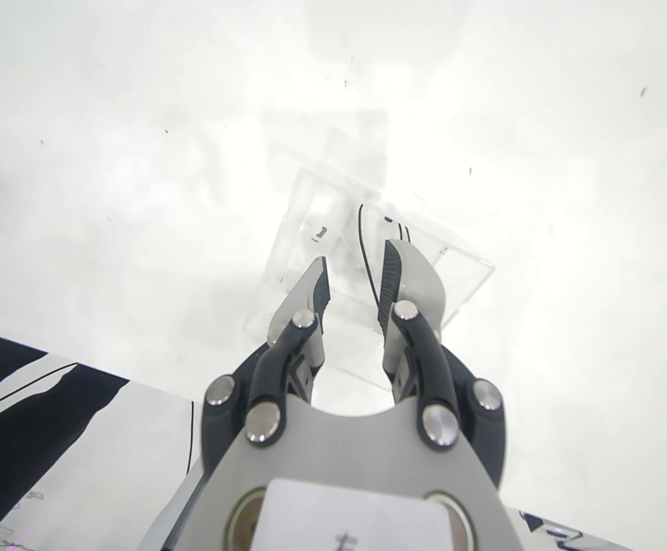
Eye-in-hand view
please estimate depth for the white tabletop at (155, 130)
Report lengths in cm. 12.7 cm
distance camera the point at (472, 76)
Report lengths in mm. 107 mm
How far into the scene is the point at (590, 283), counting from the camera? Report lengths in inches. 5.6 in
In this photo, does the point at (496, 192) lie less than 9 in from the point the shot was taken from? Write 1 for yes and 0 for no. 1
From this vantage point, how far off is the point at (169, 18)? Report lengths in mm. 107 mm
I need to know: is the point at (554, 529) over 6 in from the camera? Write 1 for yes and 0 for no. 1
